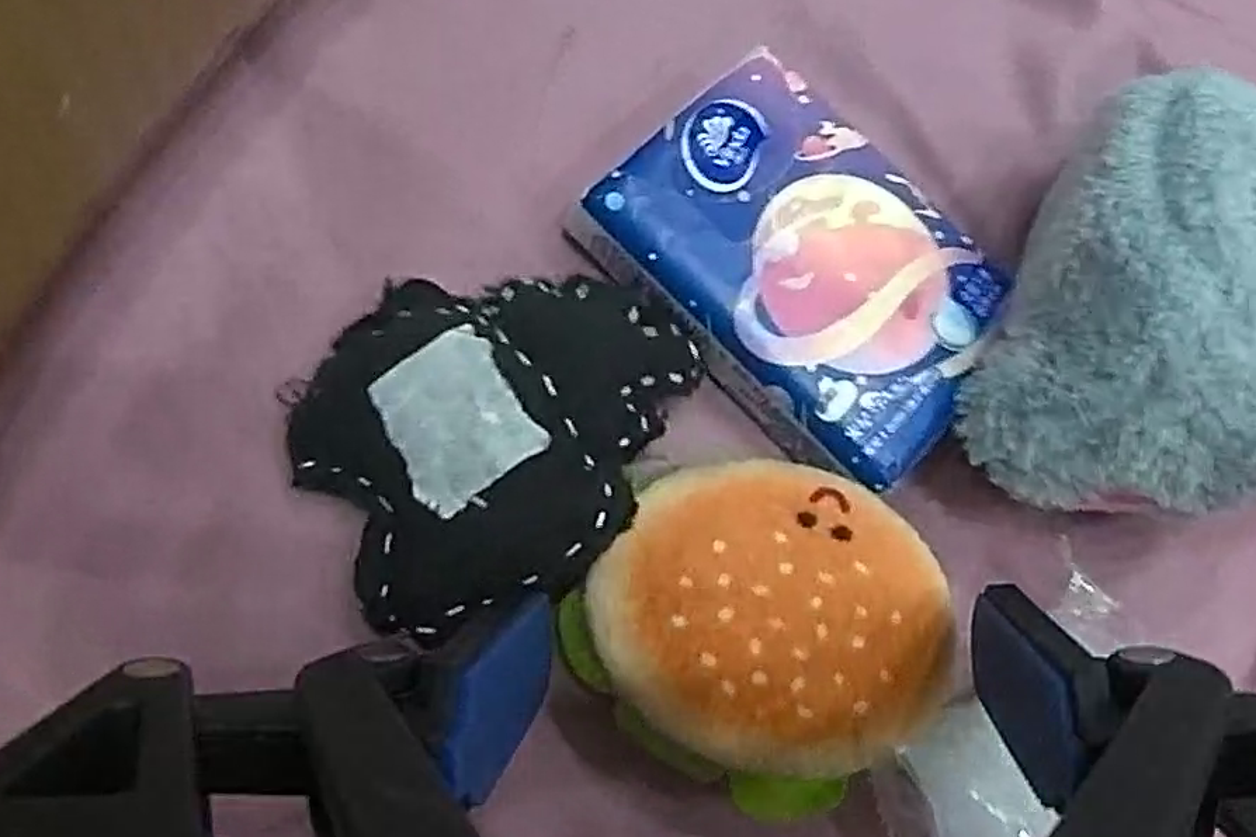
If the robot pushed the blue tissue pack sideways toward the grey fluffy plush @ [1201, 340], would it push to the left or right, as seen by the camera?
Right
If someone pokes the right side of the blue tissue pack from the camera's perspective, does it slide closer or farther with respect to the grey fluffy plush?
Farther
Suppose a haze effect is added that grows stronger toward the bottom of the picture; which of the blue tissue pack or the orange plush burger looks hazier?
The orange plush burger
